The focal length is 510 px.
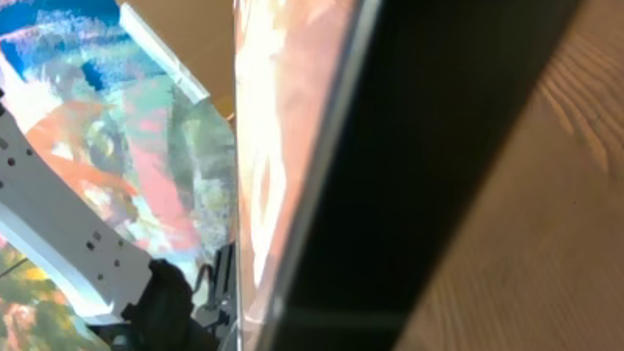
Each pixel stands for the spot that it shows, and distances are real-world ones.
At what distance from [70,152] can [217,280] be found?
0.580 metres

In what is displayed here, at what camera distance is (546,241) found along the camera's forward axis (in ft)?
1.432

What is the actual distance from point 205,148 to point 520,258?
0.725m

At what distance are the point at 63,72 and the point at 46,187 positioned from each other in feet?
2.089

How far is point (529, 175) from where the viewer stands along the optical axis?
0.496 metres

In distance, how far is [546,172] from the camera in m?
0.487

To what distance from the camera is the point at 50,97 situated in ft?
3.132

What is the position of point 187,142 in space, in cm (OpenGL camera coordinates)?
(-25.7, 6.8, -102.8)

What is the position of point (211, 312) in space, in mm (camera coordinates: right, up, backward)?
(-118, -159, -595)

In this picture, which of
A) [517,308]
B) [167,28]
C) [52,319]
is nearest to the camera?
[517,308]

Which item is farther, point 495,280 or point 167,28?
point 167,28

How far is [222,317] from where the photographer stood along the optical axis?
0.574 metres

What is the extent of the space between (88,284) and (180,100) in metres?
0.614

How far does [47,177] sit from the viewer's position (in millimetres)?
386

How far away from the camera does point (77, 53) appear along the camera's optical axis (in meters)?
0.904

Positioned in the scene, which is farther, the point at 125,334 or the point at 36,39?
the point at 36,39

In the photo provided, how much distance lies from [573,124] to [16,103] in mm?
961

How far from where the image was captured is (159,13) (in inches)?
33.73

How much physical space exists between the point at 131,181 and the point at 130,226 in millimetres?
128

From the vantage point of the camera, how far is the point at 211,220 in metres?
1.138

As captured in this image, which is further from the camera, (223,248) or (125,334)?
(223,248)

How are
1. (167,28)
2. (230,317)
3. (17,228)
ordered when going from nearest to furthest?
(17,228) < (230,317) < (167,28)

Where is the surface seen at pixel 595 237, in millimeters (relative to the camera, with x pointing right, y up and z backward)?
(218, -47, -414)
